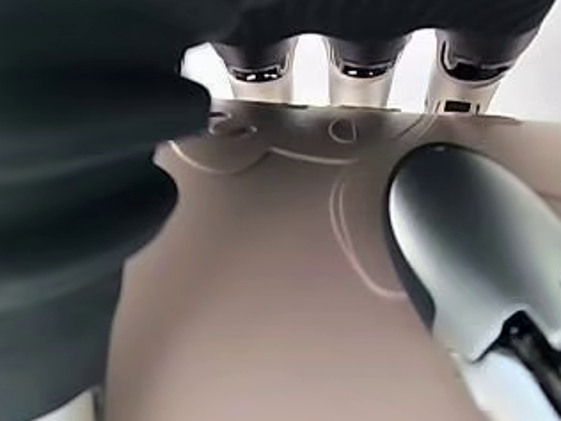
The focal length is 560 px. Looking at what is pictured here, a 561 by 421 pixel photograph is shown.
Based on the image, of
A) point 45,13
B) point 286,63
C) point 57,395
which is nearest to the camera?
point 45,13

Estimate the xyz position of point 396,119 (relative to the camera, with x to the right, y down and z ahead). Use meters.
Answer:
(0.022, -0.017, 0.106)

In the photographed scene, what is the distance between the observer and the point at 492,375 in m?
0.069

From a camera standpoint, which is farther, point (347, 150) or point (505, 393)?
point (347, 150)

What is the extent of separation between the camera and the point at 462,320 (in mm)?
71

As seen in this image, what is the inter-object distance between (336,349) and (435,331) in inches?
0.83

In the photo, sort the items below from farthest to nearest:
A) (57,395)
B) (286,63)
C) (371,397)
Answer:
(286,63), (371,397), (57,395)

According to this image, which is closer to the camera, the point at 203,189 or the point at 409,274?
the point at 409,274

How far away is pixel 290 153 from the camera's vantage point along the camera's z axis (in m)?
0.103

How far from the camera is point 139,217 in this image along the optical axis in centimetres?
6.6

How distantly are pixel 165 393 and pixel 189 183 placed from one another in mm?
36

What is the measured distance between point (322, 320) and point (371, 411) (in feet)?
0.056

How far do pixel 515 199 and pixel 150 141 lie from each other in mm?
47

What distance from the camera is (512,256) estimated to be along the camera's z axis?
7.0 centimetres

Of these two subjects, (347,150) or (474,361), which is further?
(347,150)

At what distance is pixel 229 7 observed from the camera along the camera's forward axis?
0.064 meters

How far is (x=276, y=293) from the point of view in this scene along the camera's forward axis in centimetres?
9.4

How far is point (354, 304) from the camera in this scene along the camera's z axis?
0.305 ft

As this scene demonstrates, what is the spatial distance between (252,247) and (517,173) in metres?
0.049

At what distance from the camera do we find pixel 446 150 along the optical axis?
82 millimetres

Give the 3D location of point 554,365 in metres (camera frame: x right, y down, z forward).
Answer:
(0.033, 0.019, 0.064)

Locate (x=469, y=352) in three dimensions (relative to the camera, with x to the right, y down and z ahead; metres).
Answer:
(0.025, 0.019, 0.071)

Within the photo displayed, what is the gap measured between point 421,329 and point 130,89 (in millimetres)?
60
